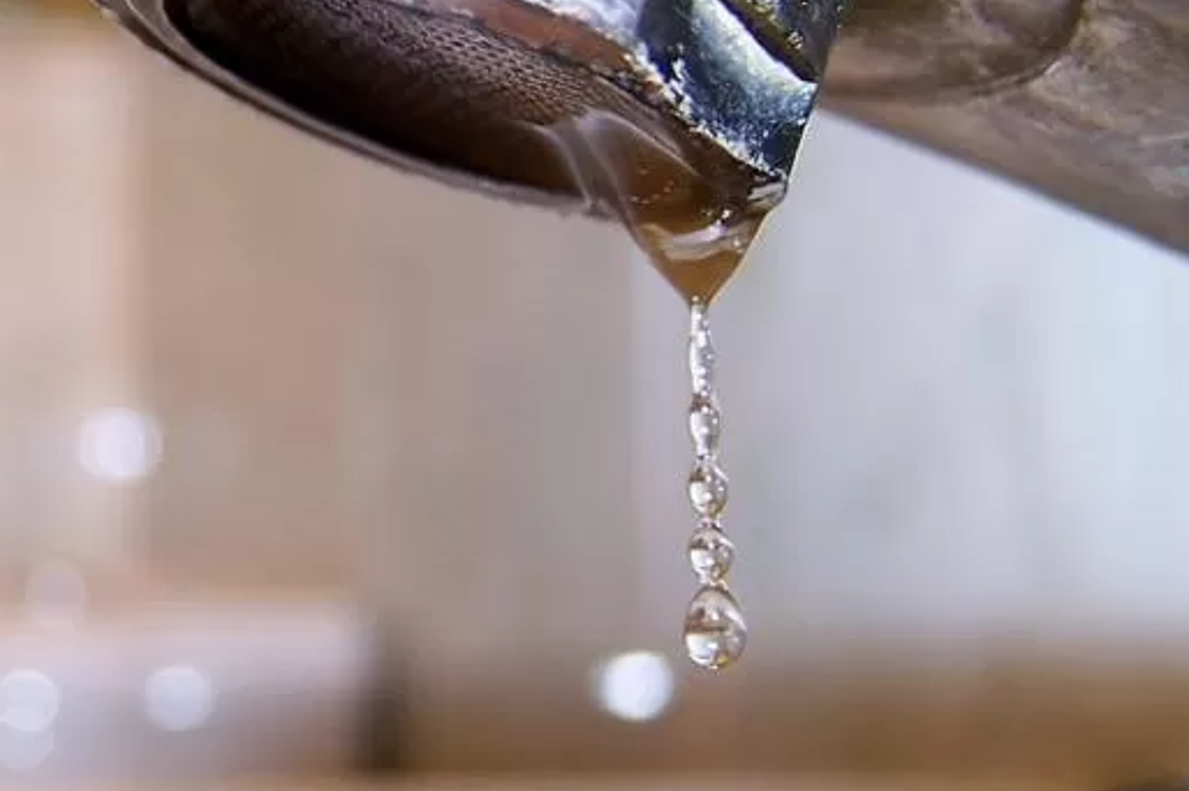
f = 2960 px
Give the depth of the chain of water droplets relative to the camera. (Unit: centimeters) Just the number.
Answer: 11.3
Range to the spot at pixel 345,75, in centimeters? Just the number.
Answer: 10.9
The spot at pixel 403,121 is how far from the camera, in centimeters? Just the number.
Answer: 11.1
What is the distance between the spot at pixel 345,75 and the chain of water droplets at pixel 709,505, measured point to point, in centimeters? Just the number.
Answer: 2.2
